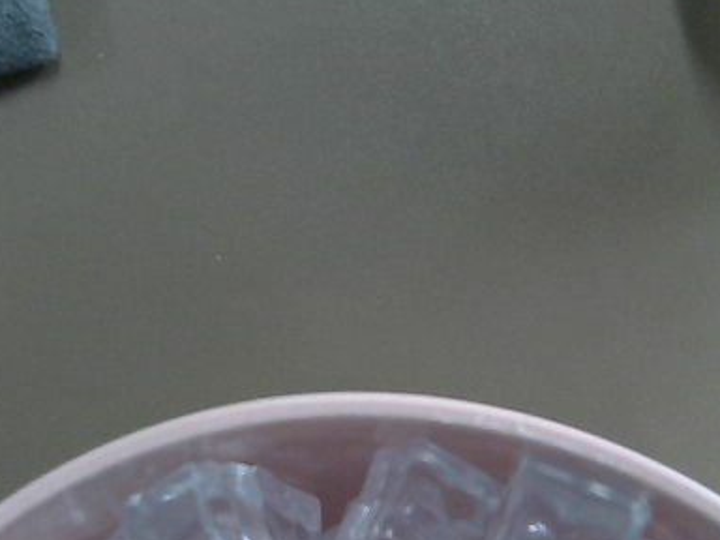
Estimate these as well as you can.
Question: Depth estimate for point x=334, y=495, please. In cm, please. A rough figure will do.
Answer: 17 cm

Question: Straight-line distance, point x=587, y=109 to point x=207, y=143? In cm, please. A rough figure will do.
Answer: 10 cm

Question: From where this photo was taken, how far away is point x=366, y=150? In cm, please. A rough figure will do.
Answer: 23 cm

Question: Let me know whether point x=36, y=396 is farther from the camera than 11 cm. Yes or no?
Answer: yes

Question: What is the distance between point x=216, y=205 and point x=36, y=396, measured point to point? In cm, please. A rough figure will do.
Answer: 7 cm

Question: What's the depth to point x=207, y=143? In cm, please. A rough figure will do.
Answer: 23 cm

